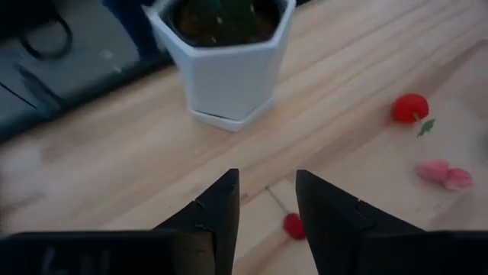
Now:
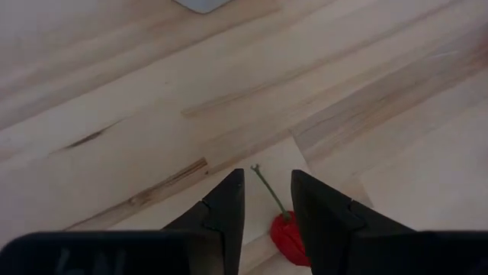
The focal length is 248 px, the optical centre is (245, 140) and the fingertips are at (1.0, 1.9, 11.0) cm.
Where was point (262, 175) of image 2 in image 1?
[271, 191]
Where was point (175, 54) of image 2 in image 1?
[226, 150]
